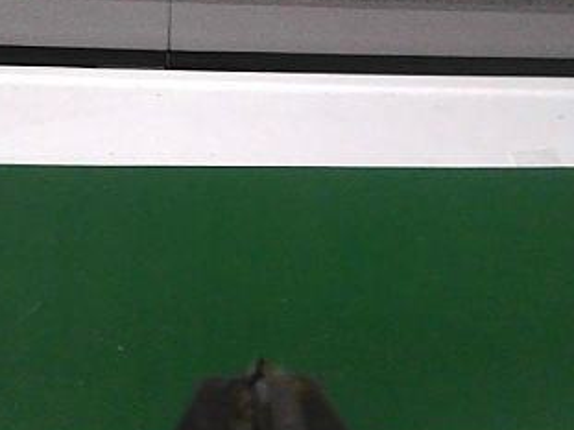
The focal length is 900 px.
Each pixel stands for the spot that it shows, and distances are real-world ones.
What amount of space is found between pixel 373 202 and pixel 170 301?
0.11 meters

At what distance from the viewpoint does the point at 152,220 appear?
0.40m

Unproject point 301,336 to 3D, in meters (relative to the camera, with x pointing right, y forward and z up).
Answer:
(0.006, 0.363, -0.049)

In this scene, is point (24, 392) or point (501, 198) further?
point (501, 198)

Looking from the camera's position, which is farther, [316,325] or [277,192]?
[277,192]

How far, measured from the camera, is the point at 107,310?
362mm

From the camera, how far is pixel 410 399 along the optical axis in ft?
1.14

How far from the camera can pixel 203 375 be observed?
345mm

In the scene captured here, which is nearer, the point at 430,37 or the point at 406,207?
the point at 406,207

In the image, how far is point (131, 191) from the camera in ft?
1.34

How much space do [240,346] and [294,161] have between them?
0.20 meters

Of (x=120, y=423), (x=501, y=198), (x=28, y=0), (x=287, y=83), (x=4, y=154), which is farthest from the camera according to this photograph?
(x=287, y=83)

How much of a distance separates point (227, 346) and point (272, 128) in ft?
0.74

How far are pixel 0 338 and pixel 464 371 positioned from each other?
0.18 metres

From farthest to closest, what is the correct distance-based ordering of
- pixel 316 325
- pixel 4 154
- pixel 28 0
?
pixel 28 0, pixel 4 154, pixel 316 325

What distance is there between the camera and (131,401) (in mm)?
334

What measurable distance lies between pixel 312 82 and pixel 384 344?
26.7 centimetres

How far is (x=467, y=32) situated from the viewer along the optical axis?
0.60 m

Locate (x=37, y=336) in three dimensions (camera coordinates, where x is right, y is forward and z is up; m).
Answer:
(-0.097, 0.349, -0.048)

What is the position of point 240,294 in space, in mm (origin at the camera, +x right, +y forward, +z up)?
(-19, 375, -33)

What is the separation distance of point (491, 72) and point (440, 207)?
23.1 cm

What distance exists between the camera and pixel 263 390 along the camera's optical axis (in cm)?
10.6

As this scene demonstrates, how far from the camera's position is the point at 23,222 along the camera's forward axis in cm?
39.0
